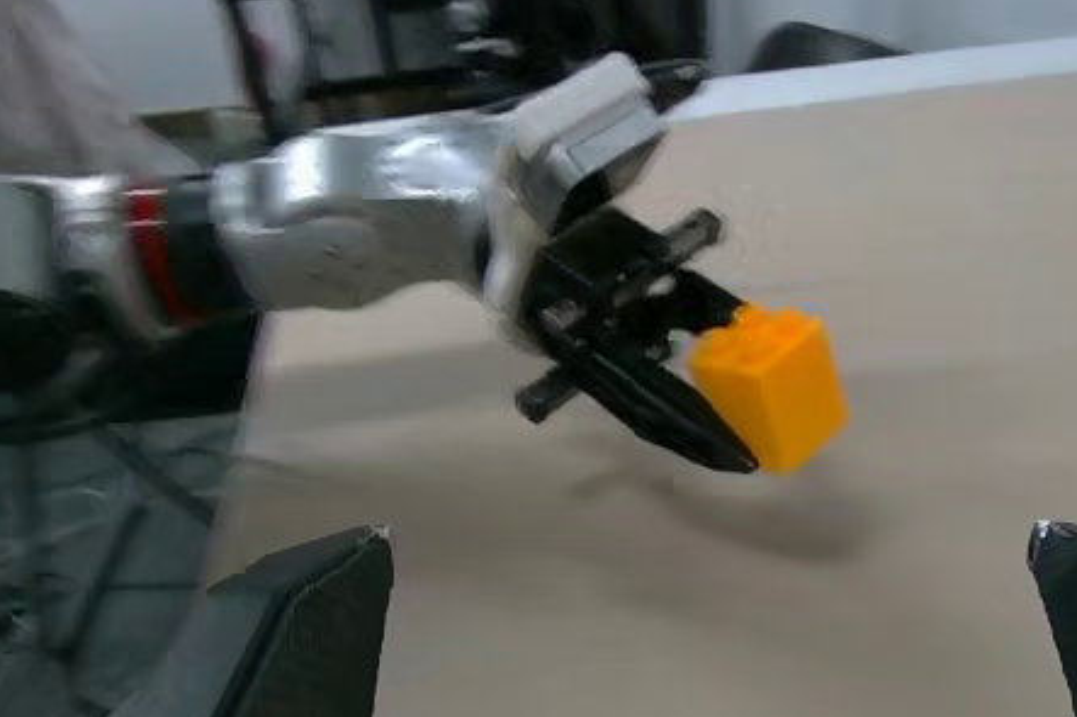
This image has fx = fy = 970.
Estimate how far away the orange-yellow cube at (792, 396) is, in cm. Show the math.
Physical span ≈ 5.0 cm
Endpoints: (734, 323), (828, 441)
Apparent span = √((828 − 734)² + (441 − 323)²) = 151 px
Depth = focal length × physical span ÷ apparent span = 970 × 5.0 ÷ 151 = 32.1 cm
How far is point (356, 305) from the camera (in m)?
0.395
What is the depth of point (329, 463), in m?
0.423
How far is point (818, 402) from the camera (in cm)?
31.5
